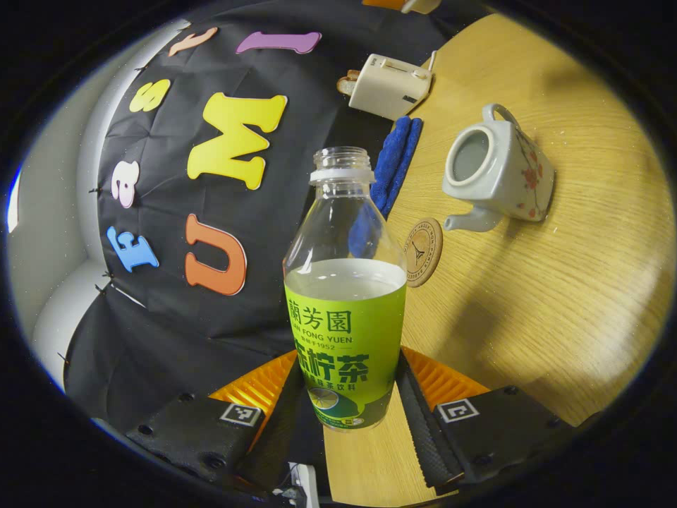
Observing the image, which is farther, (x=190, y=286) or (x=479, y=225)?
(x=190, y=286)

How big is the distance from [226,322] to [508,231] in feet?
3.222

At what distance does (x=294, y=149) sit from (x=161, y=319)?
1047 mm

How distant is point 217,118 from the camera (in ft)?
1.919

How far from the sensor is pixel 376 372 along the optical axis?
100mm

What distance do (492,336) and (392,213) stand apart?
33.9 cm

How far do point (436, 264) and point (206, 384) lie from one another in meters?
0.928

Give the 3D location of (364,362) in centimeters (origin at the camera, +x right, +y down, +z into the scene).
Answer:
(1.2, 5.9, 9.6)

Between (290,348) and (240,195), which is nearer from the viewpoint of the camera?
(240,195)

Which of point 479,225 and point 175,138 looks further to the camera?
point 175,138

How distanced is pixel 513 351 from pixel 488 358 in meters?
0.024

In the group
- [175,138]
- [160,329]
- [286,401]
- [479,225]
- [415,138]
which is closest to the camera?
[286,401]

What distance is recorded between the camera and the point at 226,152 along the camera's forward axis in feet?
2.083

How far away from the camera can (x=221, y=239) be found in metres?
0.753

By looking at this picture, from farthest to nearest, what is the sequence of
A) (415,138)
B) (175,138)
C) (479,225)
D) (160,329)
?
(160,329) → (175,138) → (415,138) → (479,225)

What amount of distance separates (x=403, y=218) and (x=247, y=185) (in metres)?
0.551

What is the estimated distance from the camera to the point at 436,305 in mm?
218

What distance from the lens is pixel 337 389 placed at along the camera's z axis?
0.328 feet

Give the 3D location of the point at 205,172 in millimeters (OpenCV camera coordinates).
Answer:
(-483, -336, 667)

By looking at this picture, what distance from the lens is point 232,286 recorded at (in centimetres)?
79.7

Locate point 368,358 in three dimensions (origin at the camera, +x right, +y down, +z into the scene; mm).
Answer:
(14, 56, 96)

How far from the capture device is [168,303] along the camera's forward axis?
2.690 feet

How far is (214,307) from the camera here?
819 millimetres
